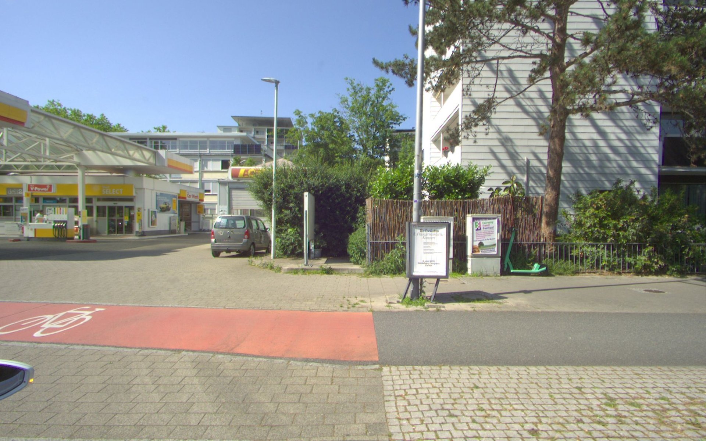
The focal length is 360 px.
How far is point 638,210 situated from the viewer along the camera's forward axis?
928cm

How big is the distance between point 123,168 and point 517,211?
2867 centimetres

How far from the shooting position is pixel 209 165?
45088 millimetres

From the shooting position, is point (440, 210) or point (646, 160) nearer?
point (440, 210)

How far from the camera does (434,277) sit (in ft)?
19.9

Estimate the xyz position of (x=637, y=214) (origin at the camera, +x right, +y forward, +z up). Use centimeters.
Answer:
(733, 931, 31)

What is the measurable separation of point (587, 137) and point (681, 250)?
7120 mm

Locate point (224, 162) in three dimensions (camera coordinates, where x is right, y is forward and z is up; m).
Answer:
(-17.38, 48.80, 8.43)

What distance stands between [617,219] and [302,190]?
907 cm

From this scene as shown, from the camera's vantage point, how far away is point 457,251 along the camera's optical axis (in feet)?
30.0

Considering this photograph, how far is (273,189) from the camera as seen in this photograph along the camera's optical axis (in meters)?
11.4

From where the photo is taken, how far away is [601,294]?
7021 mm

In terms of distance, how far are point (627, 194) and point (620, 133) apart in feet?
20.7

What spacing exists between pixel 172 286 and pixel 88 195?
25.0 m

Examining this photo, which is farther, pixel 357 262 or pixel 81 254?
pixel 81 254

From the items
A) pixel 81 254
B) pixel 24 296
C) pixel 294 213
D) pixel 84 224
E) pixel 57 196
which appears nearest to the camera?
pixel 24 296

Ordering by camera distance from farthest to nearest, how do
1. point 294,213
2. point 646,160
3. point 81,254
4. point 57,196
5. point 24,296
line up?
point 57,196
point 646,160
point 81,254
point 294,213
point 24,296

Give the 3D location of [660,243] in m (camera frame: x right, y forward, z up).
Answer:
(7.74, 9.08, -0.39)

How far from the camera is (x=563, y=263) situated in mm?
9171

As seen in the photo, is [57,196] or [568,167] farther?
[57,196]

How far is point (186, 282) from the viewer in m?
8.08

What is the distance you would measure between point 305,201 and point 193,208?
29.5 m

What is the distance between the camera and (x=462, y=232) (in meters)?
9.24
